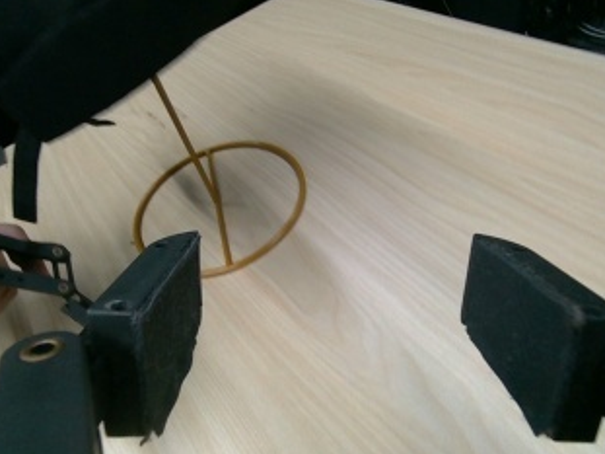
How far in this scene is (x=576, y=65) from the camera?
398 mm

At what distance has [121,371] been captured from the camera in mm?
66

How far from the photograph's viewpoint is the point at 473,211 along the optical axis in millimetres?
317

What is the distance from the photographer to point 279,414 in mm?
252

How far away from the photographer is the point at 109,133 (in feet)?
1.627

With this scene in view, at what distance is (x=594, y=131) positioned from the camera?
34.3cm

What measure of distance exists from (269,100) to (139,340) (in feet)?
1.427

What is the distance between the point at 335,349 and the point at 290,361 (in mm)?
30

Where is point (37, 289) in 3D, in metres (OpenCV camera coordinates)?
(-0.158, 0.037, 0.247)

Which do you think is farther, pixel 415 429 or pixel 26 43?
pixel 415 429

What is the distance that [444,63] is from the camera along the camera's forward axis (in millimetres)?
445

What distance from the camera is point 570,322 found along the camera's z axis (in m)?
0.067

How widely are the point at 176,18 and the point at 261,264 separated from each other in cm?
19.1

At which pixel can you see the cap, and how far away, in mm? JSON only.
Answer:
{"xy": [65, 53], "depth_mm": 172}

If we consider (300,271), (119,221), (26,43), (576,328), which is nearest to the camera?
(576,328)

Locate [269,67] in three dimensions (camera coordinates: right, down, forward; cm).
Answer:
(-4.1, -19.6, 51.8)

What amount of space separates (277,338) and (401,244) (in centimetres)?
11.2

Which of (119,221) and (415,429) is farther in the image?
(119,221)
